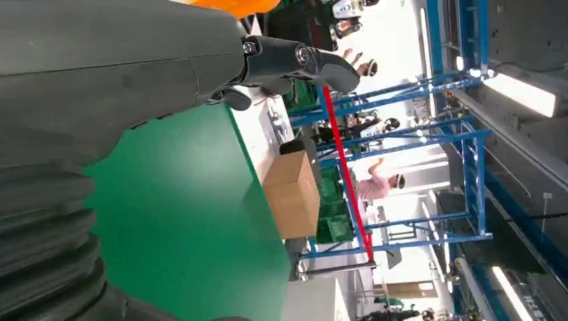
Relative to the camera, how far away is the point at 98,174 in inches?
13.26

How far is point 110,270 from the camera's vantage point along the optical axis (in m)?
0.324
